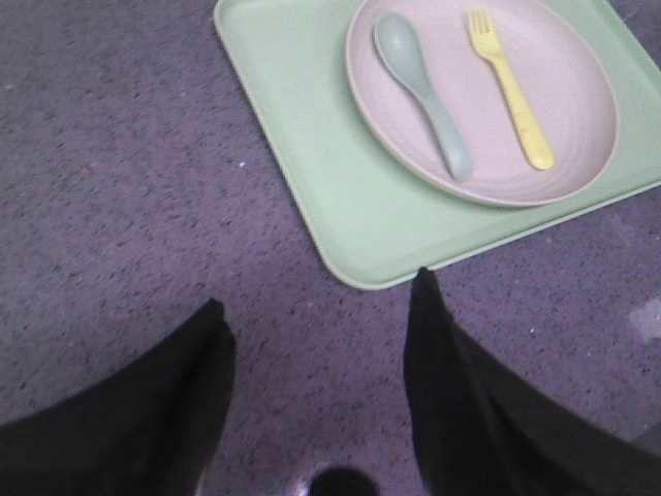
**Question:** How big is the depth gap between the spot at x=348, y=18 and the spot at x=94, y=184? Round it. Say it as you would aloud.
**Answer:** Ten centimetres

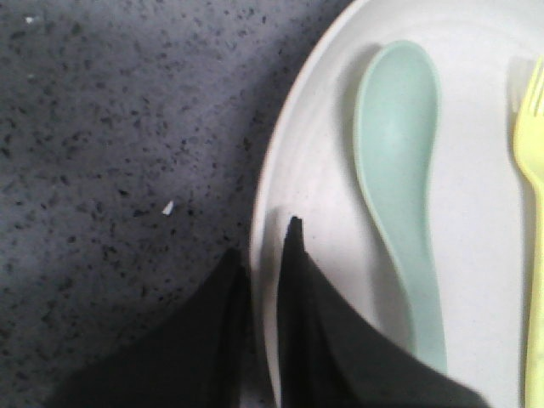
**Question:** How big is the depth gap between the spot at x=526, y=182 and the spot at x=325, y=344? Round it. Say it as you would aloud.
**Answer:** Eleven centimetres

